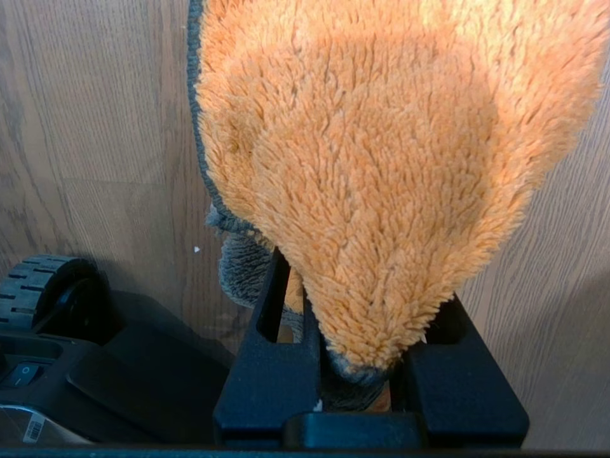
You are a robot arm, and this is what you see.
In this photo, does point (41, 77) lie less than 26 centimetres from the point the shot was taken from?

no

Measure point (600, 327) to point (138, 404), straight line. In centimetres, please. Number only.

55.4

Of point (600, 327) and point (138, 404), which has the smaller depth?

point (138, 404)

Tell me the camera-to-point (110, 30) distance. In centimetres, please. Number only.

40.9

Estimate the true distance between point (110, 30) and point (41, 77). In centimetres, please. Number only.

9.6

